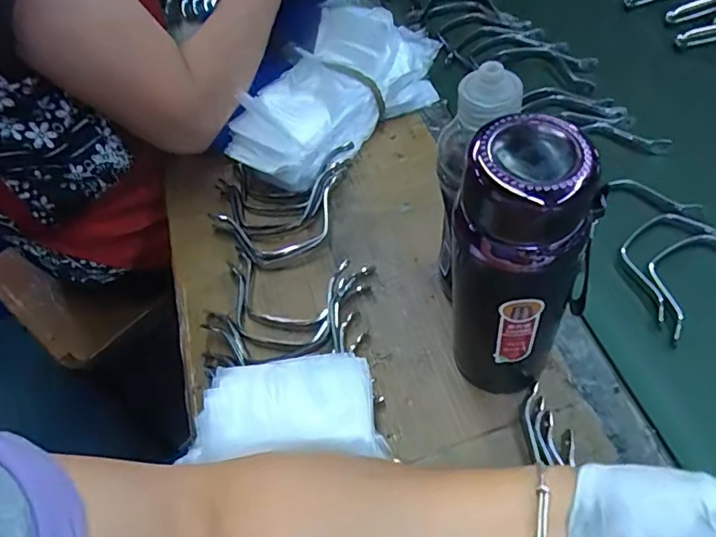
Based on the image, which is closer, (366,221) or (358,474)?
(358,474)

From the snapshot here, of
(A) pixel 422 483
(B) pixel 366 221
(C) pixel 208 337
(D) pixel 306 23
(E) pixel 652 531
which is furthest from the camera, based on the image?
(D) pixel 306 23

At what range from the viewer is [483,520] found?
0.297 meters

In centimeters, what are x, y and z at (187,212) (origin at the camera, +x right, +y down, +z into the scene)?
(-18.6, -6.1, 58.9)

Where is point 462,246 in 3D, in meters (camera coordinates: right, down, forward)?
(0.066, -0.014, 0.340)

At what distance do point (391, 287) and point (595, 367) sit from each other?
0.630ft

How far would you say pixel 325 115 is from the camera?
0.555 m

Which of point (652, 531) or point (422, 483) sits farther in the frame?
point (422, 483)

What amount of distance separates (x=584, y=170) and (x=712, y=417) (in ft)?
0.991

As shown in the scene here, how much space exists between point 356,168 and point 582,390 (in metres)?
0.328

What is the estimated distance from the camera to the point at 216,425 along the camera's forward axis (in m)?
0.387

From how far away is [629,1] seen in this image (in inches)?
29.27

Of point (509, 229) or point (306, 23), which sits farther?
point (306, 23)

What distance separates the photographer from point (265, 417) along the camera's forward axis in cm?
38.5

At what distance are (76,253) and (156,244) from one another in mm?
89

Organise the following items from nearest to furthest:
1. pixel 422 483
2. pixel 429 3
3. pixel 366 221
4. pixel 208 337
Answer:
pixel 422 483 < pixel 208 337 < pixel 366 221 < pixel 429 3

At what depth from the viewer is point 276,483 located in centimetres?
30.9

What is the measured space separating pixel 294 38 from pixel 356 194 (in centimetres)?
21.9

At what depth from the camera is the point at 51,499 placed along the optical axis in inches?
8.59

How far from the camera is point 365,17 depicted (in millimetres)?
625

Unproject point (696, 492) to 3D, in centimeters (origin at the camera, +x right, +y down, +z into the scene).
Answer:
(17.3, 11.4, 27.2)

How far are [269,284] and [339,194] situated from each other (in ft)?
0.417

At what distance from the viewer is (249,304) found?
529mm
